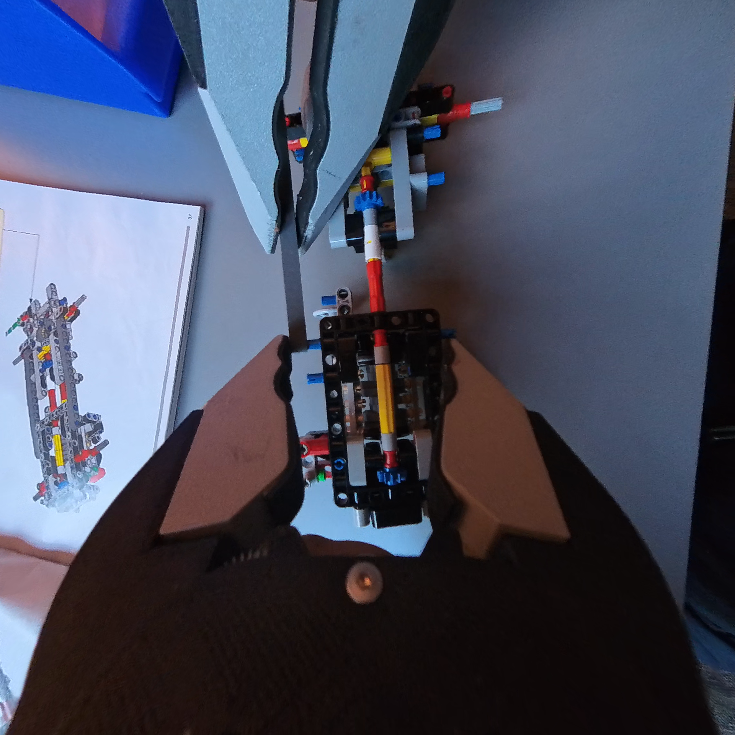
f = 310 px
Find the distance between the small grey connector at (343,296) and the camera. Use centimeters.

Around 15.9 cm

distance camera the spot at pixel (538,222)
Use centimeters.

Around 18.2 cm

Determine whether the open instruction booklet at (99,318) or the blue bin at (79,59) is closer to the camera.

The blue bin

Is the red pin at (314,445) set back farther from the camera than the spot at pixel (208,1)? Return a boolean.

True

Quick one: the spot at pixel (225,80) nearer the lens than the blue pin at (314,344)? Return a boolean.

True

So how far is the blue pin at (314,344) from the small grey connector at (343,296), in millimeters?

Around 32 mm

